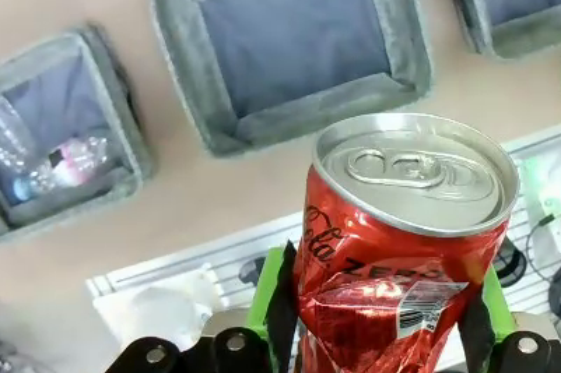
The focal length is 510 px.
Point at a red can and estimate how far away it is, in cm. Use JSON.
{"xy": [410, 193], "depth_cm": 11.4}
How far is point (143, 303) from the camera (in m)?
0.83
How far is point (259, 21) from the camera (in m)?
0.60
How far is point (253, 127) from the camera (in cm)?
63.6
